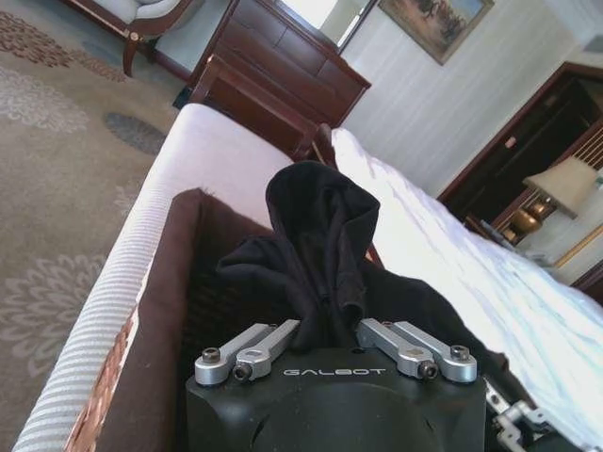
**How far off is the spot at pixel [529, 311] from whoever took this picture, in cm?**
Its depth is about 96.5 centimetres.

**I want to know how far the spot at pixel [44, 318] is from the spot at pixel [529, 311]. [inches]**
Best guess: 47.0 inches.

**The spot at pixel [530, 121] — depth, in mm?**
Maybe 3520 millimetres.

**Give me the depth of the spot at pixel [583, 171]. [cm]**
It's roughly 249.6 centimetres from the lens.

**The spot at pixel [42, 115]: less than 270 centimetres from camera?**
Yes

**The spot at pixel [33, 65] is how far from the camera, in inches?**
66.9 inches or so.

